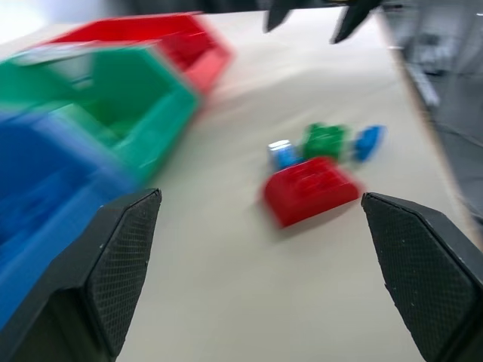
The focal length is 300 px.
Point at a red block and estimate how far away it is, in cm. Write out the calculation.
Location: (311, 188)
Opposite edges: (268, 204), (345, 174)
Span in pixels = sqrt((345 - 268)^2 + (204 - 174)^2) = 83 px
Real span: about 5.6 cm
Distance = focal length * real span / span in pixels = 300 * 5.6 / 83 = 20.2 cm
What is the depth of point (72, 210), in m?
0.156
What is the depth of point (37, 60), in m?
0.285
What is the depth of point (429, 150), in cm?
25.1
